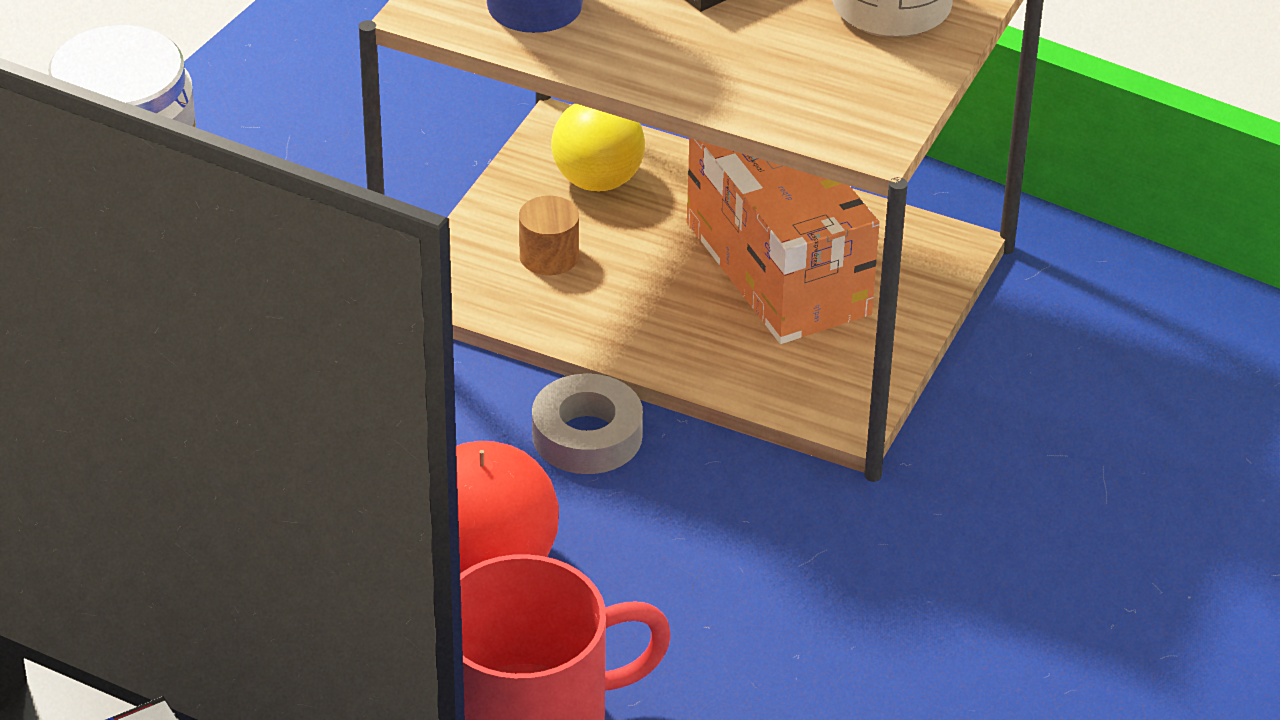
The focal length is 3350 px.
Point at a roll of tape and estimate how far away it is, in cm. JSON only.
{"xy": [581, 443], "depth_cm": 186.8}
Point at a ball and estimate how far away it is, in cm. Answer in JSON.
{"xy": [597, 148], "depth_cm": 200.3}
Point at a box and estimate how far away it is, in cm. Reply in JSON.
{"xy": [784, 239], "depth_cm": 190.0}
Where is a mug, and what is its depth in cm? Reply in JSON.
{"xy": [541, 634], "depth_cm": 174.9}
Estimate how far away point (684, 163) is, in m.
2.064
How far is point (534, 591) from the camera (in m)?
1.728
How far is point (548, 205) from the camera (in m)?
1.982
